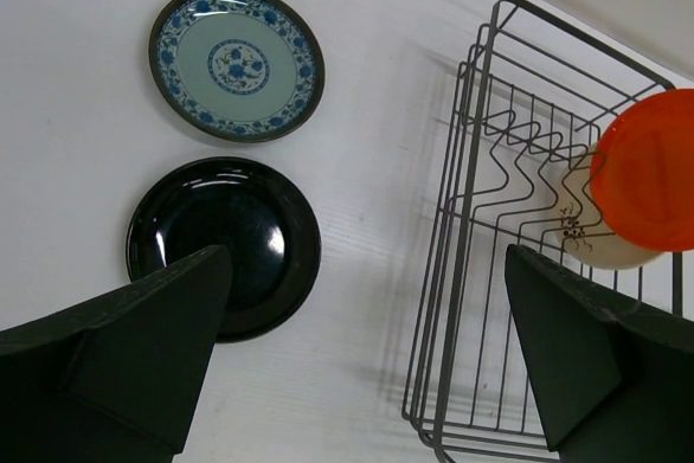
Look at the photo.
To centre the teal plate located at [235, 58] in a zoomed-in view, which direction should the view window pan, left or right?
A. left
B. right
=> A
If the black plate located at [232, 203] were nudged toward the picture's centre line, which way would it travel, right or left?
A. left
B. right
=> B
